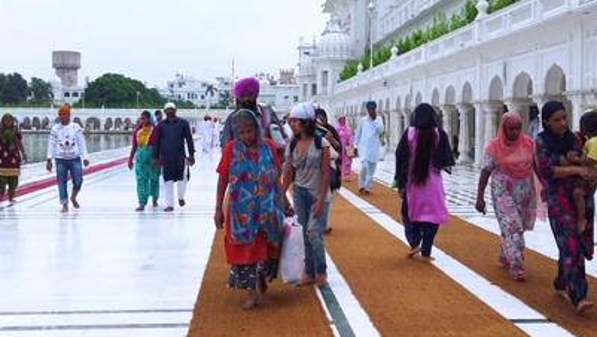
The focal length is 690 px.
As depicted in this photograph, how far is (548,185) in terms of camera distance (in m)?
4.95

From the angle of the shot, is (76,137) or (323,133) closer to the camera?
(323,133)

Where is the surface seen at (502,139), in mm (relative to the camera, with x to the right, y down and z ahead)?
(1680, -241, 5726)

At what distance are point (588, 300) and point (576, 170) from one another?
37.4 inches

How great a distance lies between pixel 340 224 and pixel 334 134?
5.74ft

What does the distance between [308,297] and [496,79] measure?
549 inches

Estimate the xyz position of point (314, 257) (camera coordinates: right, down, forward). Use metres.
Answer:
(0.13, 0.70, 5.53)

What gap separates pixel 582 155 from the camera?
490 centimetres

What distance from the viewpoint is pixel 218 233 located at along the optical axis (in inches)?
317

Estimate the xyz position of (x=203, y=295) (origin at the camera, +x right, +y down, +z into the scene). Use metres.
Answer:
(-0.71, 0.94, 5.18)

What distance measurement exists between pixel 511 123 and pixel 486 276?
4.31 feet

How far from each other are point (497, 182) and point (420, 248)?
1.18 metres

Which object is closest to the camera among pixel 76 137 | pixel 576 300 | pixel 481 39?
pixel 576 300

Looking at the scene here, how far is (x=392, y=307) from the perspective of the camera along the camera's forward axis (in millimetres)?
4835

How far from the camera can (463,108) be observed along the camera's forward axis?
66.4 ft

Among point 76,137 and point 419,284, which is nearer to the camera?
point 419,284

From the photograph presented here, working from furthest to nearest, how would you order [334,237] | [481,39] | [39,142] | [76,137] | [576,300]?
[39,142] → [481,39] → [76,137] → [334,237] → [576,300]

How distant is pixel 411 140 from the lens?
6560 millimetres

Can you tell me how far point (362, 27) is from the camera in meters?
56.5

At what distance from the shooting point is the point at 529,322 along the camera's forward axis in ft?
14.9

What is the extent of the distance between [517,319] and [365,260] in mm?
2100

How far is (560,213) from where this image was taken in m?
4.86

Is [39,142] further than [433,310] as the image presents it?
Yes
